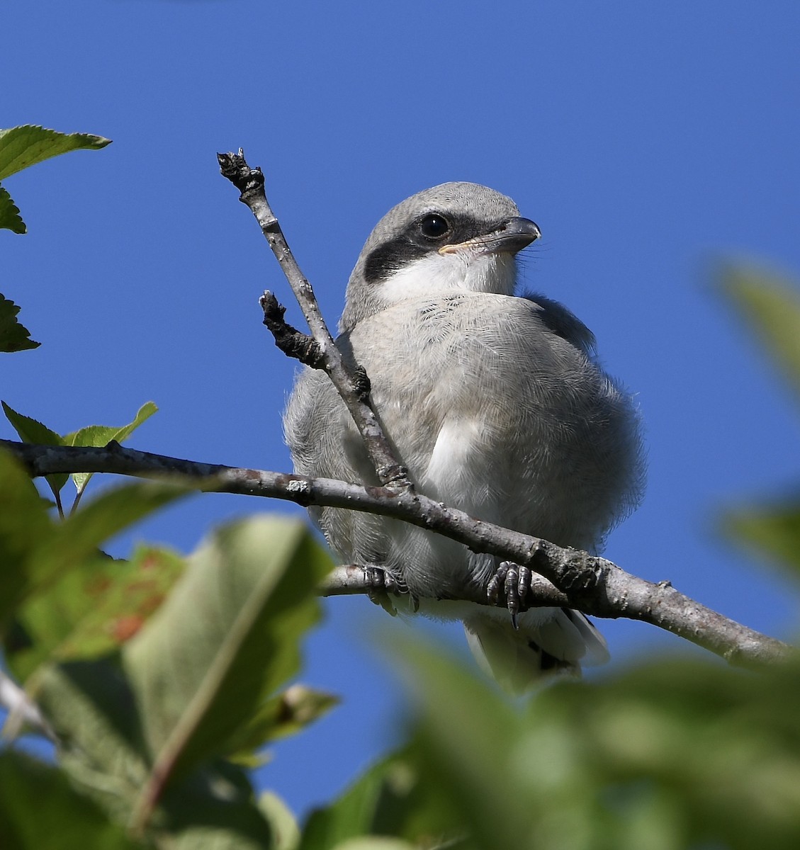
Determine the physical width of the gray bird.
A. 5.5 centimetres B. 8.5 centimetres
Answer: B
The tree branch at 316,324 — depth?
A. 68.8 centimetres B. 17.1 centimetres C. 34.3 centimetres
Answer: C
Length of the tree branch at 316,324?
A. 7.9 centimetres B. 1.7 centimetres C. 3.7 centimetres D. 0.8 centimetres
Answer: A
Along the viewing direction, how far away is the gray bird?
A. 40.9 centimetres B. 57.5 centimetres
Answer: A
